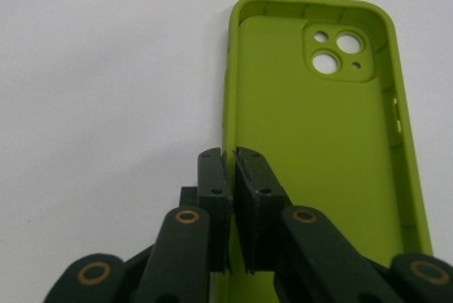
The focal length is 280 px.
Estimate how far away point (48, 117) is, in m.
0.123
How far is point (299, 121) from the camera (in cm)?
11.3
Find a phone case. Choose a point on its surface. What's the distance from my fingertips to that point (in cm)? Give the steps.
Where the fingertips would meet: at (224, 172), depth: about 11.2 cm
Phone case: at (323, 121), depth: about 11.3 cm
Ahead = object depth - fingertip depth = 11.3 - 11.2 = 0.1 cm
Right of the fingertips: about 4.0 cm
Down from the fingertips: about -2.0 cm
Total distance = sqrt(ahead^2 + right^2 + down^2) = sqrt(0.1^2 + 4.0^2 + (-2.0)^2) = 4.5 cm
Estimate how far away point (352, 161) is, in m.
0.107
